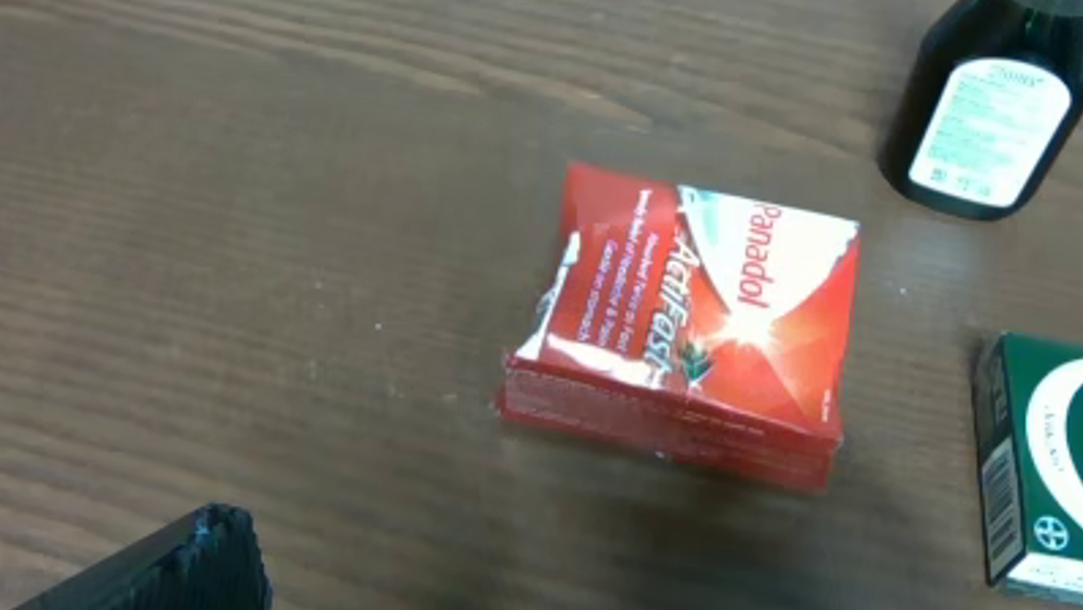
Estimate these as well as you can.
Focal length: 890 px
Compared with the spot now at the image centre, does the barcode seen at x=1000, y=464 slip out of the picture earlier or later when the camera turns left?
Earlier.
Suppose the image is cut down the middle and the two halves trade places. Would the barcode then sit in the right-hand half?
No.
